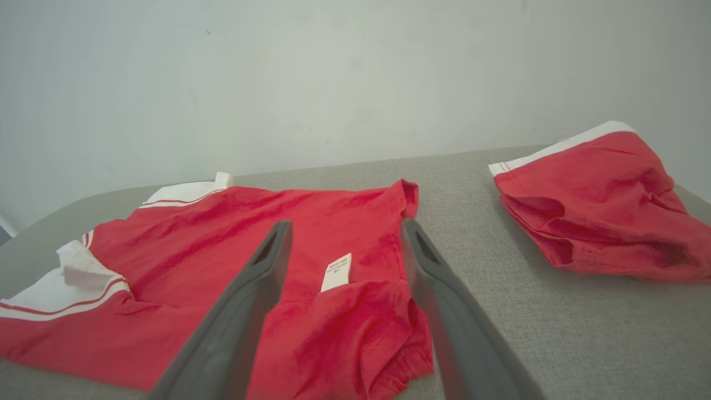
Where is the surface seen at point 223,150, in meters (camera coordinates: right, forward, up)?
(-0.295, 0.609, 0.153)

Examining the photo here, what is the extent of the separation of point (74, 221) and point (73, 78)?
0.337 metres

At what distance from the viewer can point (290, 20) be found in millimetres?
471

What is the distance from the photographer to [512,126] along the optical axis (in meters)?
0.535

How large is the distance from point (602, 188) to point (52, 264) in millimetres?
608

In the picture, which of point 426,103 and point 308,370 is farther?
point 426,103

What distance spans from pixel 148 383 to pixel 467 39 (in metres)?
0.612

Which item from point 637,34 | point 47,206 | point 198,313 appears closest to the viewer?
point 198,313

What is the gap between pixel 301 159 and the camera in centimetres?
60.8

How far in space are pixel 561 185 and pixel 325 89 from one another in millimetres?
438

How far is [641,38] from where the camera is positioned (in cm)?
43.6

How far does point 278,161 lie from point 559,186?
52.9 centimetres

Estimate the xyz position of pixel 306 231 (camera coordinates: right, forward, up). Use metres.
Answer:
(-0.051, 0.287, -0.013)

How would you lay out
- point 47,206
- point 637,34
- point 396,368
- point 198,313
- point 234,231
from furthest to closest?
point 47,206, point 637,34, point 234,231, point 198,313, point 396,368

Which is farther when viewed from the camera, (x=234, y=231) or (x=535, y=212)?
(x=234, y=231)

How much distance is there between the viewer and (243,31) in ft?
1.589

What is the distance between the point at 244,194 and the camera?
1.132ft

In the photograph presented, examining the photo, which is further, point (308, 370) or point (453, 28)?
point (453, 28)

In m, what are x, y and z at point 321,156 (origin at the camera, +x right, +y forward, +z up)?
(-0.074, 0.602, 0.137)

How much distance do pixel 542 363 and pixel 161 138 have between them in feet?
2.466

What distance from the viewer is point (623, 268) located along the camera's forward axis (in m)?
0.175

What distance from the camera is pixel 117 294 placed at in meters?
0.231

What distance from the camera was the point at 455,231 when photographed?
0.867ft
